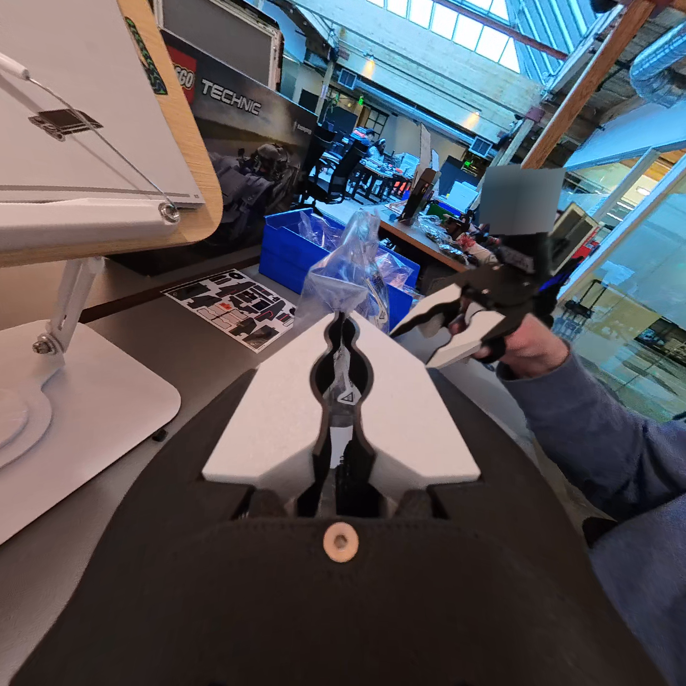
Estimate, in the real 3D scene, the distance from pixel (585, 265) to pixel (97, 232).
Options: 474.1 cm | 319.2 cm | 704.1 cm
474.1 cm

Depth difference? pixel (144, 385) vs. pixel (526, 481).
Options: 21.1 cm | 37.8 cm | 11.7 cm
21.1 cm

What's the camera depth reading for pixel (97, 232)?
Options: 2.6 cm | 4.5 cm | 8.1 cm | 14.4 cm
14.4 cm

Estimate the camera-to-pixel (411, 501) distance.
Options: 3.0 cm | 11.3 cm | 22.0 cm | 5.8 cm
5.8 cm

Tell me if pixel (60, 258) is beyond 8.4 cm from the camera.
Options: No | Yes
Yes

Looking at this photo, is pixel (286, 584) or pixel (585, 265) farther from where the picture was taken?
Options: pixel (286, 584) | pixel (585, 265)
pixel (585, 265)

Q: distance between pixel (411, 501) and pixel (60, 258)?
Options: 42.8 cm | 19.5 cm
19.5 cm

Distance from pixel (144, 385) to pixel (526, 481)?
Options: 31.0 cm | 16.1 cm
31.0 cm

